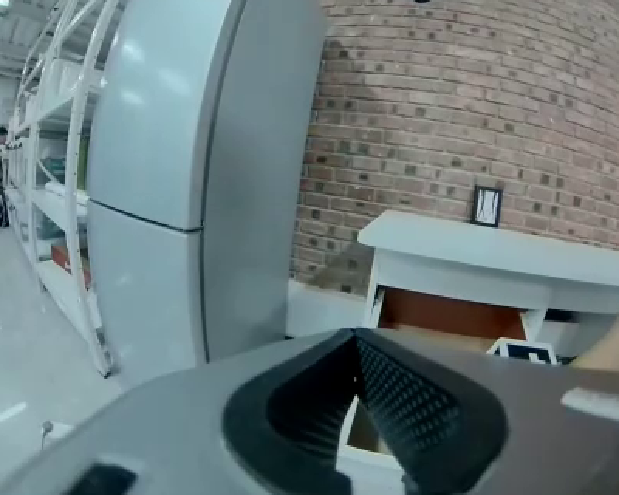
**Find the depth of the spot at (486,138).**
653 millimetres

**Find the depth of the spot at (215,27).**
330 millimetres

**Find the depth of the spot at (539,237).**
616 millimetres

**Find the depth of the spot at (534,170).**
605 millimetres

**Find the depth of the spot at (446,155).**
729 millimetres

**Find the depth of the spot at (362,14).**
693 millimetres

